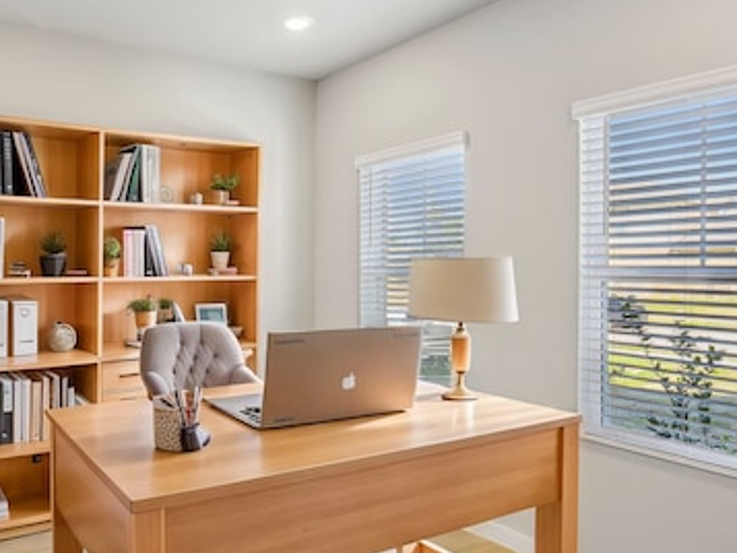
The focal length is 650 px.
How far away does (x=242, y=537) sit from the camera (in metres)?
1.48

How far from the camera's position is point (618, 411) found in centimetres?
274

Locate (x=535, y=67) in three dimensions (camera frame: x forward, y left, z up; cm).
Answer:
(295, -71, 91)

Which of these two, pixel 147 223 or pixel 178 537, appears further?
pixel 147 223

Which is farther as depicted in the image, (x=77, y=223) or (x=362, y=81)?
(x=362, y=81)

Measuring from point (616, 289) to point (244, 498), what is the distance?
1.83 metres

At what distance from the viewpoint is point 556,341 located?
9.50ft

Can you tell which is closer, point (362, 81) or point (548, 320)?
point (548, 320)

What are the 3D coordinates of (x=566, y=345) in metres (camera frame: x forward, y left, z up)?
(2.86, -0.81, -0.29)

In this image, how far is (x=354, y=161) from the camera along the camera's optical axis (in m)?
4.01

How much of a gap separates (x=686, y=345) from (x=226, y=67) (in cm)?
287

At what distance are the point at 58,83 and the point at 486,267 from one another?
2.49 metres

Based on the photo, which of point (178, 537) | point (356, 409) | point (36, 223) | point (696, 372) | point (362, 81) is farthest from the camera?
point (362, 81)

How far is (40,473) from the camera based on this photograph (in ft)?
10.5

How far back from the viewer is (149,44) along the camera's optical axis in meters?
3.47

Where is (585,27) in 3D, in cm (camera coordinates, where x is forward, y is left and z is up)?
(276, -86, 101)

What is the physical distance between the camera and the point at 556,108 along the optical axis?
2876 millimetres

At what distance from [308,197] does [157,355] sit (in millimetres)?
2036

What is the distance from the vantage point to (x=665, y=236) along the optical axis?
2.57 m

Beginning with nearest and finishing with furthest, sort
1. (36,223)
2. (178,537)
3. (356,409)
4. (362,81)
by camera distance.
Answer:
(178,537) < (356,409) < (36,223) < (362,81)

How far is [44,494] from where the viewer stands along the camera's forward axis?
3180 mm

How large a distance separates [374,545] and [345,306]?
2.44m

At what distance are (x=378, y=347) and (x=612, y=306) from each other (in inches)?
48.6
